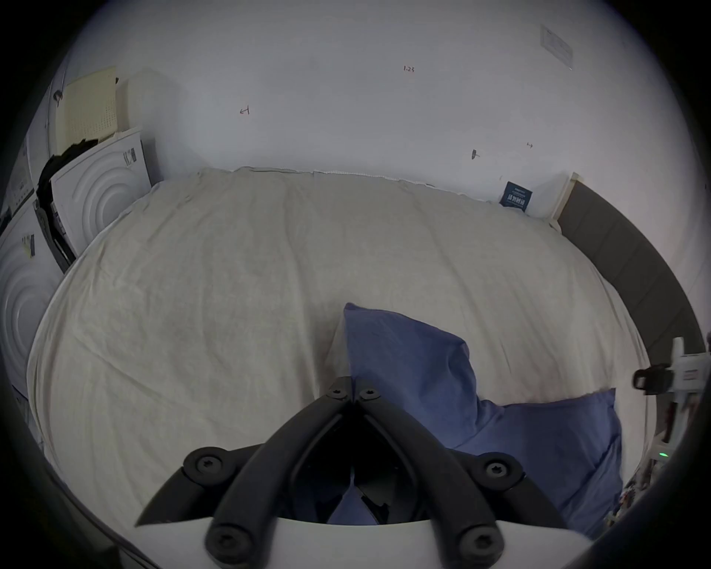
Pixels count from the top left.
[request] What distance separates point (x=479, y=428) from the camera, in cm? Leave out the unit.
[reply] 16.5
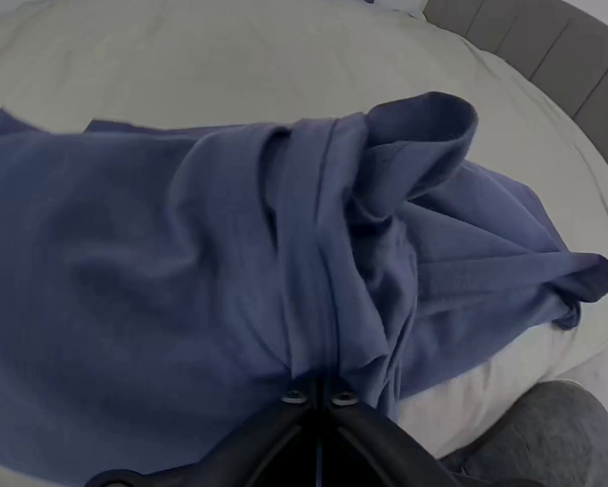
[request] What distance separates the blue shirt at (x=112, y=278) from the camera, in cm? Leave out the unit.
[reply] 10.8
